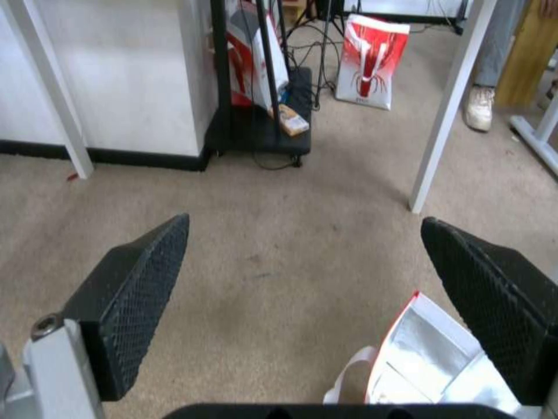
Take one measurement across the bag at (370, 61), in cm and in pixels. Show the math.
Actual size ≈ 25.9 cm
Endpoints: (341, 56), (396, 67)
Size in pixels = √((396 − 341)² + (67 − 56)²) = 56 px
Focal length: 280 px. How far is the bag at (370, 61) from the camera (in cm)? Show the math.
Depth = focal length × actual size / size in pixels = 280 × 25.9 / 56 = 129.5 cm
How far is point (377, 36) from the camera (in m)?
1.29
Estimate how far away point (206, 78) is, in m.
1.06
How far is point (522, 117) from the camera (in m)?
1.44
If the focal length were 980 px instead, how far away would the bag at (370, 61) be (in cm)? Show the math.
Depth = focal length × actual size / size in pixels = 980 × 25.9 / 56 = 453.2 cm
